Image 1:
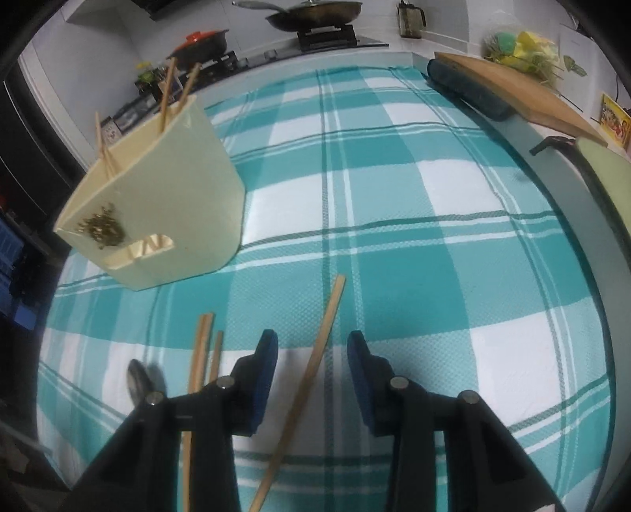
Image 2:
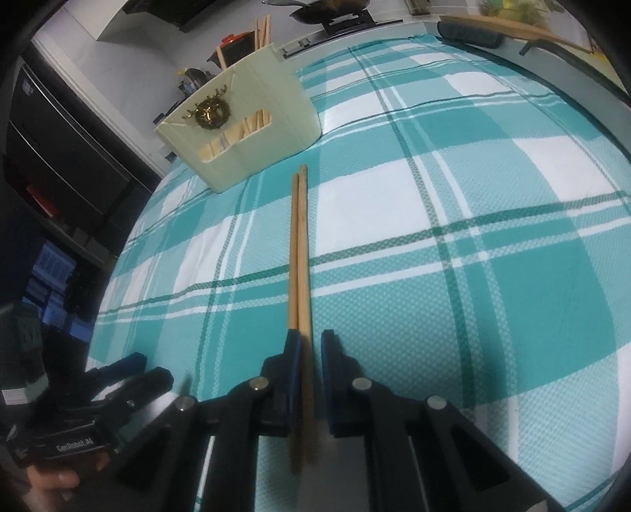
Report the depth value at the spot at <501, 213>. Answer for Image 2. 10.9 cm
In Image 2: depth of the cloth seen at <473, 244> 11.2 cm
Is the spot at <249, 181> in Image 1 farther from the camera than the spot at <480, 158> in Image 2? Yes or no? yes
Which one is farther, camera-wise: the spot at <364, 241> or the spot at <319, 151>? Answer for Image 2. the spot at <319, 151>
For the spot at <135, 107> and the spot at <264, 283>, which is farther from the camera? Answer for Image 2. the spot at <135, 107>
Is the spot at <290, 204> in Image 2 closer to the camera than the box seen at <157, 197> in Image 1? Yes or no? no
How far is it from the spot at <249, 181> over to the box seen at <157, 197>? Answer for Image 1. 15.1 cm
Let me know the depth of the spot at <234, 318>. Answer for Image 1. 18.1 cm
